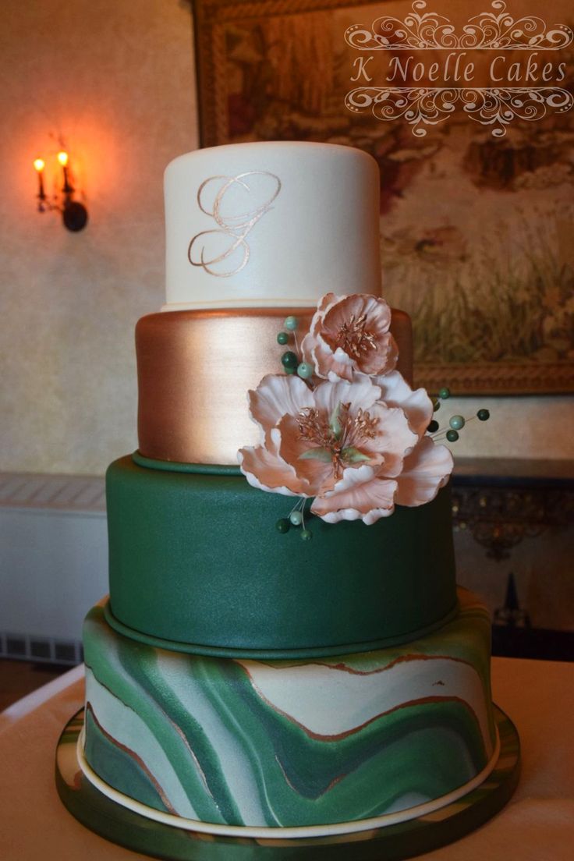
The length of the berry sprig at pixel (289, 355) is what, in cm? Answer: It comes to about 4.5 centimetres.
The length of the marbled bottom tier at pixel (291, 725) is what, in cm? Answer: It comes to about 28.9 centimetres.
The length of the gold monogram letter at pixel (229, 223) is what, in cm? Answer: It comes to about 8.3 centimetres.
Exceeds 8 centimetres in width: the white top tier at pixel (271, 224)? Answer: yes
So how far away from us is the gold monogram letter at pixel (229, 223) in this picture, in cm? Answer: Roughly 93.6 centimetres from the viewpoint.
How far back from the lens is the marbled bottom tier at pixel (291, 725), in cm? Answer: Approximately 88.5 centimetres.
